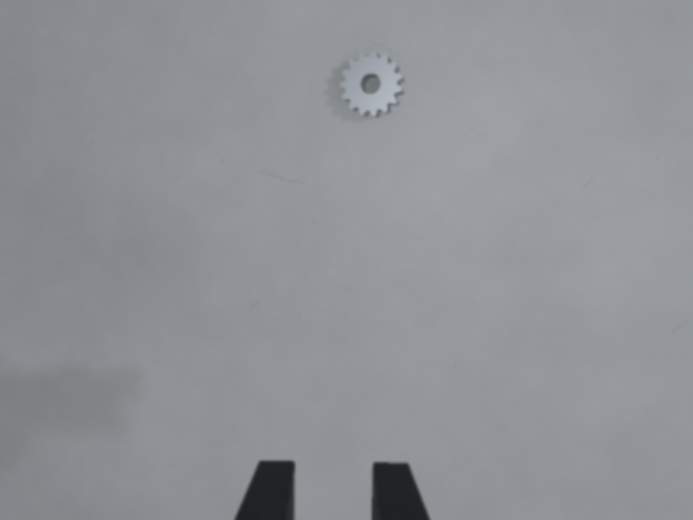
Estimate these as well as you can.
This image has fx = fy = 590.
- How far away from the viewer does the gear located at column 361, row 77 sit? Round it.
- In this image, the depth of the gear located at column 361, row 77 is roughly 11 in.
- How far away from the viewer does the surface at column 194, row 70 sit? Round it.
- In this image, the depth of the surface at column 194, row 70 is roughly 12 in.
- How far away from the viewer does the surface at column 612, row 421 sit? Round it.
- In this image, the depth of the surface at column 612, row 421 is roughly 11 in.
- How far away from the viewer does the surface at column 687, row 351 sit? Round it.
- In this image, the depth of the surface at column 687, row 351 is roughly 11 in.
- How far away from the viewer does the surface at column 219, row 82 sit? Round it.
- In this image, the depth of the surface at column 219, row 82 is roughly 12 in.
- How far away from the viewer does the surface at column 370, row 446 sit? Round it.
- In this image, the depth of the surface at column 370, row 446 is roughly 13 in.
